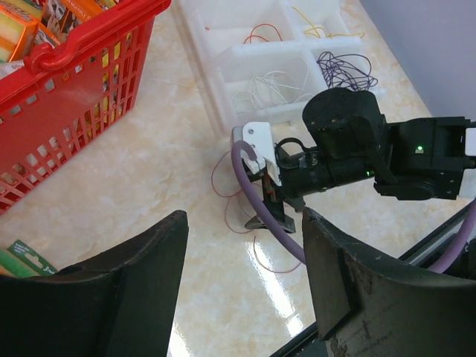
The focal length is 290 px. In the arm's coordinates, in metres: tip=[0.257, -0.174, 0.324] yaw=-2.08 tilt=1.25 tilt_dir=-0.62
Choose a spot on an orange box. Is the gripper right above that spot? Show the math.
Orange box: at (18, 24)
Where the gripper would land: (180, 263)
Gap right in the image ≈ -0.219 m
Gap up in the image ≈ 0.250 m
Image right, in the arm's axes = (cos(yaw), sin(yaw)) = (cos(-2.08), sin(-2.08)) = (-0.487, -0.873)
Image up, in the arm's axes = (-sin(yaw), cos(yaw)) = (0.873, -0.487)
Move = gap right × image right + gap up × image up = -0.219 × (-0.487, -0.873) + 0.250 × (0.873, -0.487) = (0.325, 0.069) m
Goal = tip + move = (0.257, -0.174) + (0.325, 0.069) = (0.582, -0.105) m
Length of the move = √(0.325² + 0.069²) = 0.332 m
Lined up (within 0.02 m)? 0.332 ≥ 0.02, so no
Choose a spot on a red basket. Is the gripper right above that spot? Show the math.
Red basket: at (73, 89)
Where the gripper would land: (180, 263)
Gap right in the image ≈ -0.134 m
Gap up in the image ≈ 0.145 m
Image right, in the arm's axes = (cos(yaw), sin(yaw)) = (cos(-2.08), sin(-2.08)) = (-0.487, -0.873)
Image up, in the arm's axes = (-sin(yaw), cos(yaw)) = (0.873, -0.487)
Move = gap right × image right + gap up × image up = -0.134 × (-0.487, -0.873) + 0.145 × (0.873, -0.487) = (0.192, 0.046) m
Goal = tip + move = (0.257, -0.174) + (0.192, 0.046) = (0.449, -0.128) m
Length of the move = √(0.192² + 0.046²) = 0.197 m
Lined up (within 0.02 m)? 0.197 ≥ 0.02, so no
